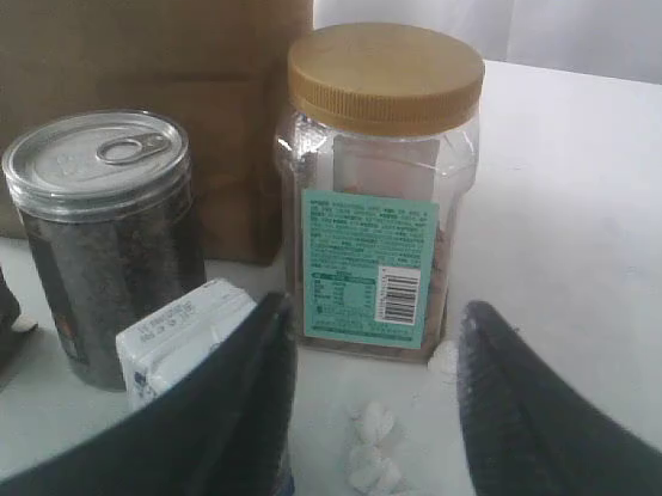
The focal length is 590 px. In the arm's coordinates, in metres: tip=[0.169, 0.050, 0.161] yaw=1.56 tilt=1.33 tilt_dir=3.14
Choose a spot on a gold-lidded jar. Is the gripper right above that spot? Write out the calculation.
Gold-lidded jar: at (382, 161)
Spot straight below the gripper: below the image
Gap right in the image ≈ 0.002 m
Gap up in the image ≈ 0.136 m
Image right, in the arm's axes = (cos(yaw), sin(yaw)) = (cos(1.56), sin(1.56)) = (0.011, 1.000)
Image up, in the arm's axes = (-sin(yaw), cos(yaw)) = (-1.000, 0.011)
Move = gap right · image right + gap up · image up = 0.002 · (0.011, 1.000) + 0.136 · (-1.000, 0.011) = (-0.136, 0.003) m
New position = tip + move = (0.169, 0.050) + (-0.136, 0.003) = (0.033, 0.053) m
Length of the move = √((-0.136)² + 0.003²) = 0.136 m
Lined up (within 0.02 m)? 0.136 ≥ 0.02, so no
